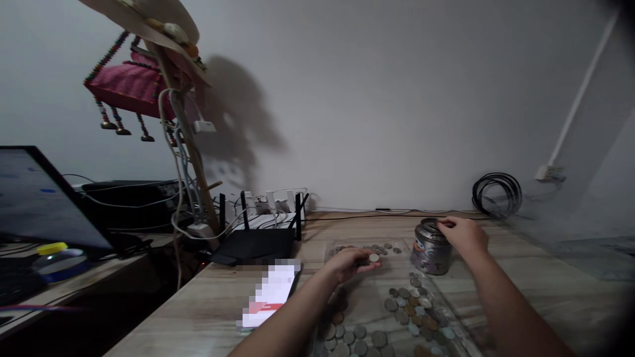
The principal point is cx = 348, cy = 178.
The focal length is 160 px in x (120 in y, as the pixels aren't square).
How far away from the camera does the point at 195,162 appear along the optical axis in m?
0.539

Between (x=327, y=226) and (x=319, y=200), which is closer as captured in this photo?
(x=327, y=226)

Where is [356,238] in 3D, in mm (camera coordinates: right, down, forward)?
(30, 284, 556)

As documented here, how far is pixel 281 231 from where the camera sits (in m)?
0.569

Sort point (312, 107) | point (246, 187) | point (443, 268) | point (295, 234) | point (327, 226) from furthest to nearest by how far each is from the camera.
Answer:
point (312, 107)
point (246, 187)
point (327, 226)
point (295, 234)
point (443, 268)

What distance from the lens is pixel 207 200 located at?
1.959 feet

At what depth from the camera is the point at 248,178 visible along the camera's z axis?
71.9 centimetres

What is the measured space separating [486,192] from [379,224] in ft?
1.965

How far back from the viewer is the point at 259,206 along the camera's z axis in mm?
651

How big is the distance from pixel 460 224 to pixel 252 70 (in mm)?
2591

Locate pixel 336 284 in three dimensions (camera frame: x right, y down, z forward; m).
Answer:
(-0.023, 0.278, 0.306)

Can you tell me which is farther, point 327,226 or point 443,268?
point 327,226

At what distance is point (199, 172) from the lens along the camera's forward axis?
548 mm

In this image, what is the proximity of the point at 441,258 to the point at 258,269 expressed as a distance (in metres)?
0.483

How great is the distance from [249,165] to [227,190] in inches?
8.21

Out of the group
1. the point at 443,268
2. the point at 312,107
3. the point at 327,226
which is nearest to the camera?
the point at 443,268

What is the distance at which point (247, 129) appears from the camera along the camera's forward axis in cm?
64.0

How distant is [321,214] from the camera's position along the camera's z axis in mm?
756

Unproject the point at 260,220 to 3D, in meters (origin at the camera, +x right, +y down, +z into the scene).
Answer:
(-0.344, 0.225, 0.617)

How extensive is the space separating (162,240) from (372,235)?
30.40 inches

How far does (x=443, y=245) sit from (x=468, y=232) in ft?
0.286

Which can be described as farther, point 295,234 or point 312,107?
point 312,107

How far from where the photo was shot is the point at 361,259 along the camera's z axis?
1.222 feet
